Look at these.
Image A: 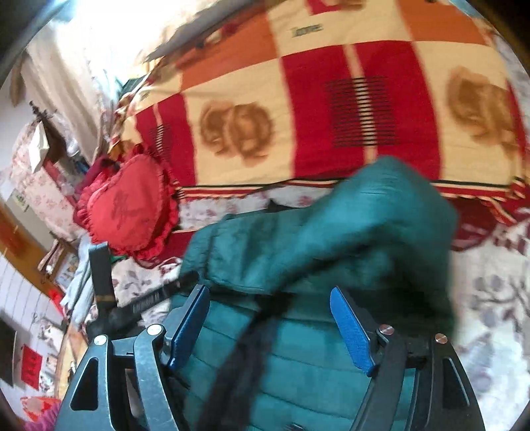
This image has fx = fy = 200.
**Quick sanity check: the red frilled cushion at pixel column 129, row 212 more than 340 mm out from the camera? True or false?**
True.

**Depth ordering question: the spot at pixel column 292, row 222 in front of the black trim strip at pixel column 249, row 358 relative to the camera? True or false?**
False.

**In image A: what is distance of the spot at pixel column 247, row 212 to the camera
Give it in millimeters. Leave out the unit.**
469

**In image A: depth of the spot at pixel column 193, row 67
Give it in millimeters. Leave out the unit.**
343

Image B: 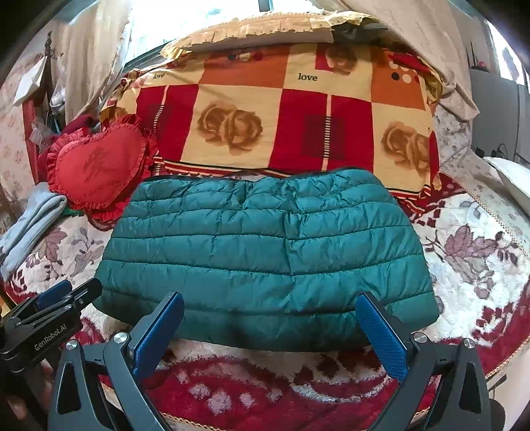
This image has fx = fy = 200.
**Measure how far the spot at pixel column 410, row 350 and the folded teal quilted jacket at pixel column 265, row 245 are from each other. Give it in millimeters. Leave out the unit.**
171

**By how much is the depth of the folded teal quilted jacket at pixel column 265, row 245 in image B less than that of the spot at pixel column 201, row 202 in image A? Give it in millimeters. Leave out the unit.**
313

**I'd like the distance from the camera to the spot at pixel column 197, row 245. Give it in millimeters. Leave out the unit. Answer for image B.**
217

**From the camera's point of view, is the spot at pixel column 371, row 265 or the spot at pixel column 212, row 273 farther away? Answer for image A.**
spot at pixel column 212, row 273

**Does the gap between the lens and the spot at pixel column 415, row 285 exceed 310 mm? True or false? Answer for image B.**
False.

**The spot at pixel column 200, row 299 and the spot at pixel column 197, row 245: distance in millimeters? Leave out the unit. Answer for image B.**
62

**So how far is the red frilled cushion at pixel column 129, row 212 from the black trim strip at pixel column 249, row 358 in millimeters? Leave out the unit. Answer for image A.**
579

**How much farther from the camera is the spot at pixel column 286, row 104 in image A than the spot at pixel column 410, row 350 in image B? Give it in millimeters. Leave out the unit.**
274

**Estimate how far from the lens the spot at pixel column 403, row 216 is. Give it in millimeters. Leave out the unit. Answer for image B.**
227

